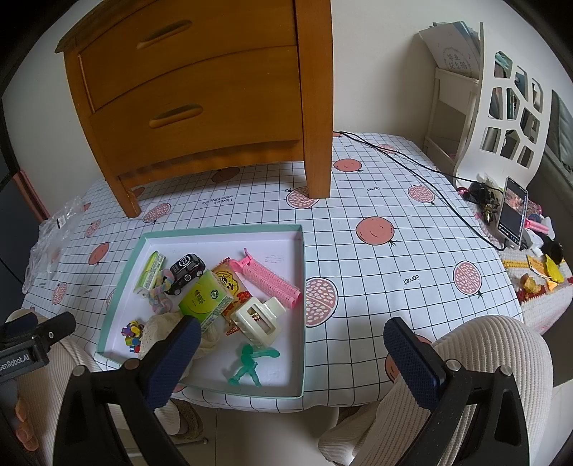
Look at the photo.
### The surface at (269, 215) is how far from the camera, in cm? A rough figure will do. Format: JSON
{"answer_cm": 40}

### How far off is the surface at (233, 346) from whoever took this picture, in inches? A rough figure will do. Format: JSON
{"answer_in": 10}

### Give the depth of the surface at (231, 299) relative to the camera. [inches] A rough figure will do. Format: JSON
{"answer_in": 10}

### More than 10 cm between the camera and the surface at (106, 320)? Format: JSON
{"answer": true}

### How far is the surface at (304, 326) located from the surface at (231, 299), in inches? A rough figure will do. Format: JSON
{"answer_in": 4}

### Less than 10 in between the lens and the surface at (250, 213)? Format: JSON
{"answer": false}

